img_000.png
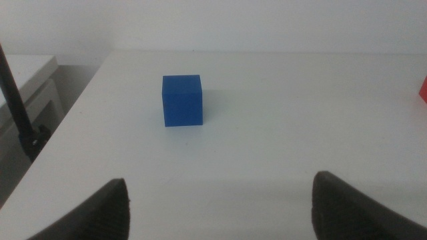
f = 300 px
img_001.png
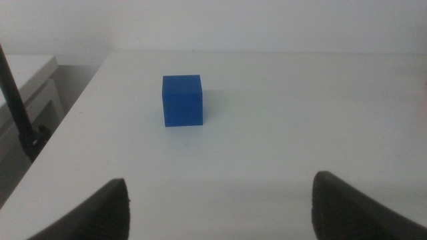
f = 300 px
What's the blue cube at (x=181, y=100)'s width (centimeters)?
4.9 centimeters

